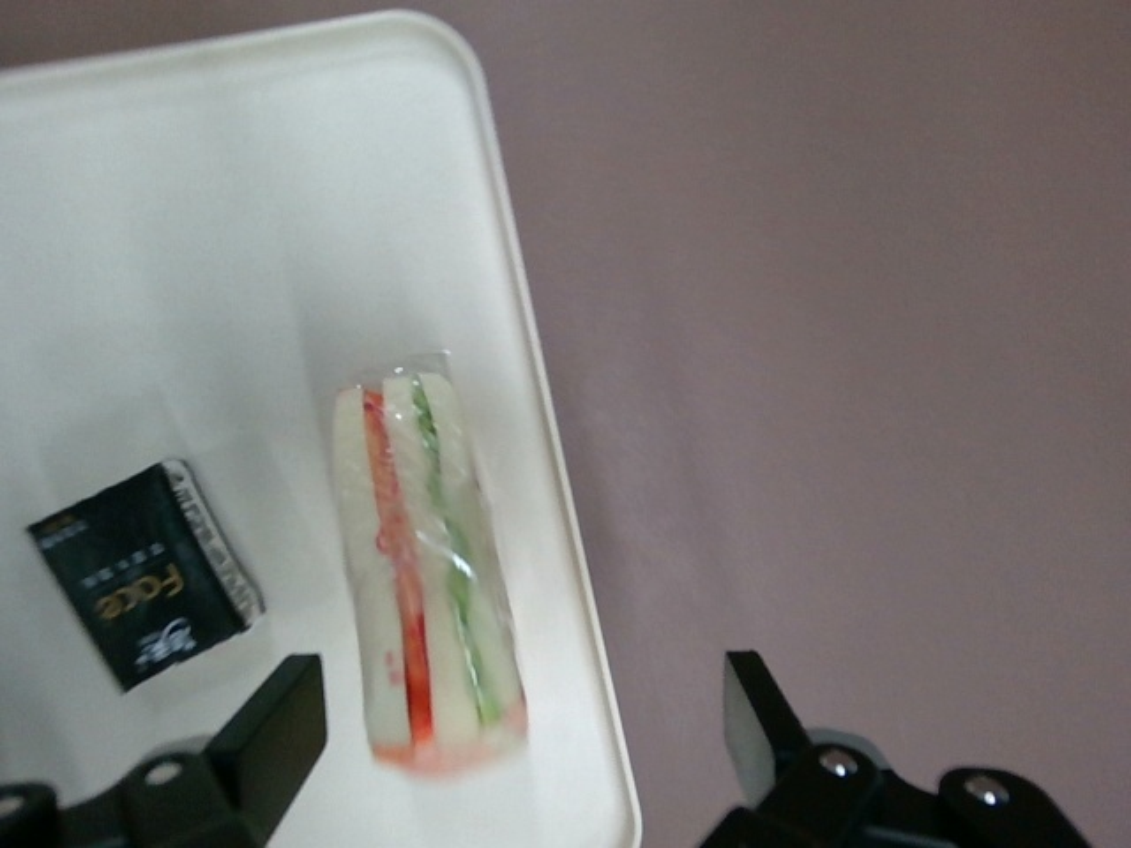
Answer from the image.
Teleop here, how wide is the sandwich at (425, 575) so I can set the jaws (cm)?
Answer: 4.8 cm
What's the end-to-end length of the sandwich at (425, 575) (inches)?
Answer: 5.1 in
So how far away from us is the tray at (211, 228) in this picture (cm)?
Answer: 27.9 cm
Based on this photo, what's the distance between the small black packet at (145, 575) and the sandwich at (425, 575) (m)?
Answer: 0.121 m
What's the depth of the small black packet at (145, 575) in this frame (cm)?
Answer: 25.1 cm
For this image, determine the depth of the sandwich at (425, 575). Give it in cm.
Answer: 21.0 cm
